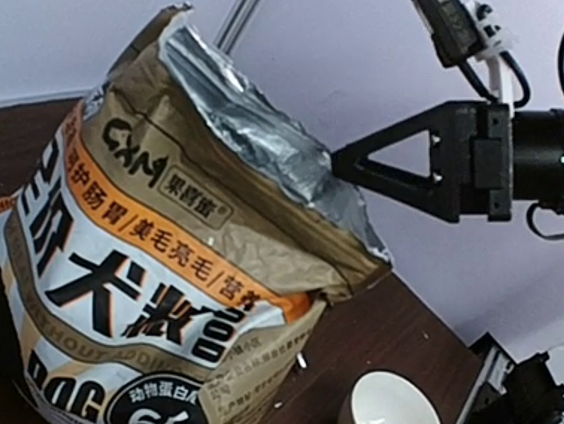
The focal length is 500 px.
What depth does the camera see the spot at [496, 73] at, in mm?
Approximately 270 millimeters.
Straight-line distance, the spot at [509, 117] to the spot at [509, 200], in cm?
Approximately 4.5 centimeters.
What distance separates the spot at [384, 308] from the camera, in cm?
Approximately 70.1 centimeters.
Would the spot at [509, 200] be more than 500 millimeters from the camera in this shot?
No.
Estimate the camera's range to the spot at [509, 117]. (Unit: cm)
Approximately 24.5 centimeters.
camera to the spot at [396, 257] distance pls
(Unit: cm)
Approximately 84.8 centimeters.
